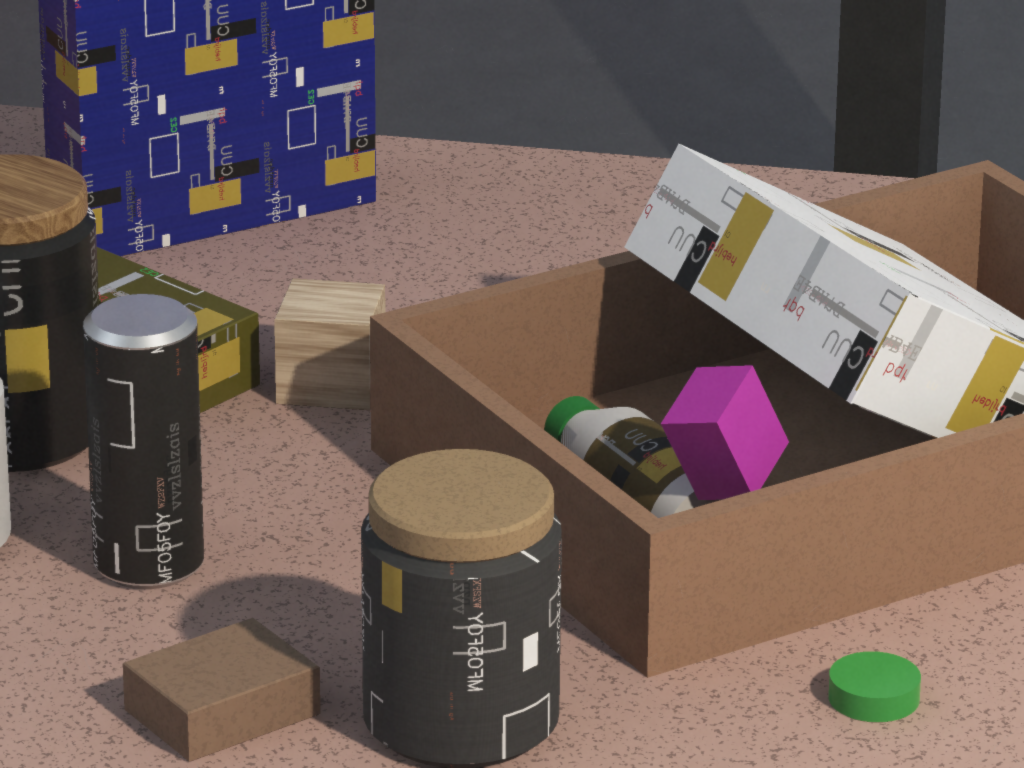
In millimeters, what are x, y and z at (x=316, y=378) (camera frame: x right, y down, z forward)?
(-100, -3, 2233)

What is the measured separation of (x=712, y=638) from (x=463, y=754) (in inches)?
6.05

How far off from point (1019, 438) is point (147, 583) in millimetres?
419

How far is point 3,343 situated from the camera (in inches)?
84.13

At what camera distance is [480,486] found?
1.913 m

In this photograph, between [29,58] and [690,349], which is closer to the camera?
[690,349]

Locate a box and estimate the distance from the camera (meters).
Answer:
[835,298], 2.073 meters

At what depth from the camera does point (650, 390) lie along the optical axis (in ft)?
7.392

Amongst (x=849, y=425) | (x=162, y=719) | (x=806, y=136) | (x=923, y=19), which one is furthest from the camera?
(x=806, y=136)

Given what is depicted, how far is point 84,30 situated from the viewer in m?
2.331

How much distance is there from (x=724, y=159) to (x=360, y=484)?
2139 mm

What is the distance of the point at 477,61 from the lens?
448.7cm

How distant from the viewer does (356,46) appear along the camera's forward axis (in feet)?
7.933

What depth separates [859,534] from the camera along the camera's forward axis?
2035 millimetres

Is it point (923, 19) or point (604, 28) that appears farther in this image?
point (604, 28)

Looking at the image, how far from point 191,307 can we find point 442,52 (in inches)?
89.85

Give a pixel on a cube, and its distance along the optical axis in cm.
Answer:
(325, 343), 222.3 cm

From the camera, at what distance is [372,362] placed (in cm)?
217.5

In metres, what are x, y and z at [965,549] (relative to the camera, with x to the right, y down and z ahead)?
(0.216, 0.079, 2.075)
